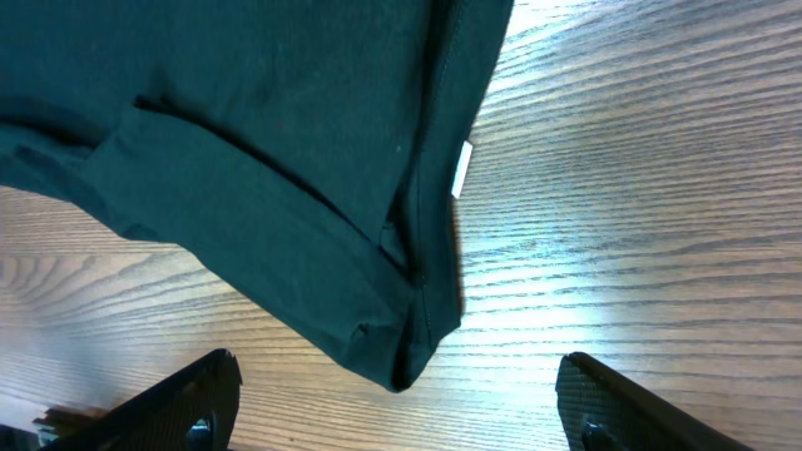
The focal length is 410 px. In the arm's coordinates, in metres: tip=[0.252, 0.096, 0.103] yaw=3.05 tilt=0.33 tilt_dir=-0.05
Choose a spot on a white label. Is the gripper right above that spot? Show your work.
White label: pixel (466, 144)
Going straight down, the gripper lands at: (477, 200)
Error right in the image ≈ -0.007 m
Error up in the image ≈ 0.025 m
Image right, in the arm's axes = (cos(yaw), sin(yaw)) = (cos(3.05), sin(3.05)) = (-0.996, 0.091)
Image up, in the arm's axes = (-sin(yaw), cos(yaw)) = (-0.091, -0.996)
Move = error right × image right + error up × image up = -0.007 × (-0.996, 0.091) + 0.025 × (-0.091, -0.996) = (0.005, -0.026) m
Target = tip + move = (0.252, 0.096) + (0.005, -0.026) = (0.257, 0.070) m
Length of the move = √(0.005² + (-0.026)²) = 0.026 m
Lined up (within 0.02 m)? 0.026 ≥ 0.02, so no
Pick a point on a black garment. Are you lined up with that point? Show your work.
Black garment: pixel (246, 125)
Going straight down, the gripper lands at: (477, 200)
Error right in the image ≈ -0.122 m
Error up in the image ≈ 0.027 m
Image right, in the arm's axes = (cos(yaw), sin(yaw)) = (cos(3.05), sin(3.05)) = (-0.996, 0.091)
Image up, in the arm's axes = (-sin(yaw), cos(yaw)) = (-0.091, -0.996)
Move = error right × image right + error up × image up = -0.122 × (-0.996, 0.091) + 0.027 × (-0.091, -0.996) = (0.119, -0.038) m
Target = tip + move = (0.252, 0.096) + (0.119, -0.038) = (0.371, 0.058) m
Length of the move = √(0.119² + (-0.038)²) = 0.125 m
Lined up (within 0.02 m)? 0.125 ≥ 0.02, so no
